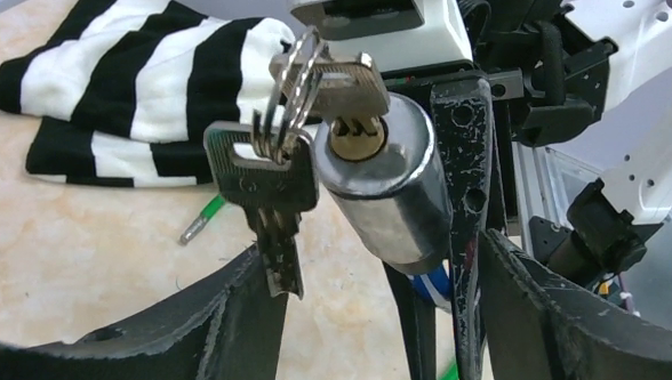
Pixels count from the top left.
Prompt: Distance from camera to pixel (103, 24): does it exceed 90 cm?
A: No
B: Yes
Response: A

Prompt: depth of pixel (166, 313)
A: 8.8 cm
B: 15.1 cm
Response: A

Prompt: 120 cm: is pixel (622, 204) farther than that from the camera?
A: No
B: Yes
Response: A

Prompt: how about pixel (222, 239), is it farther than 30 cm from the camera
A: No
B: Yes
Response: B

